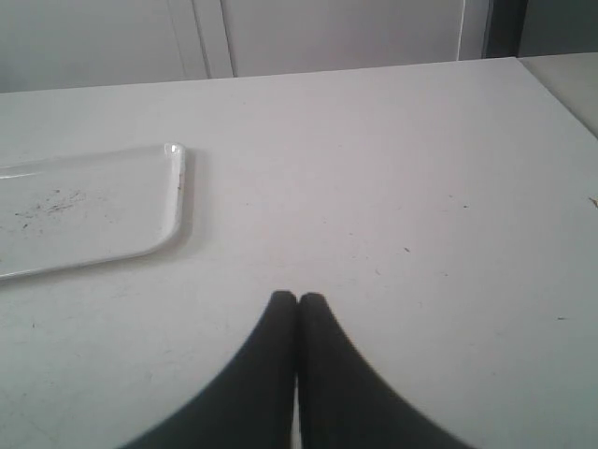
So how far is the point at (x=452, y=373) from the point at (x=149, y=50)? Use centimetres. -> 109.9 centimeters.
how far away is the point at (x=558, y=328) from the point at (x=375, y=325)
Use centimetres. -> 11.6 centimeters.
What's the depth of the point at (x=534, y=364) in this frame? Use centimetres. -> 28.0 centimeters.
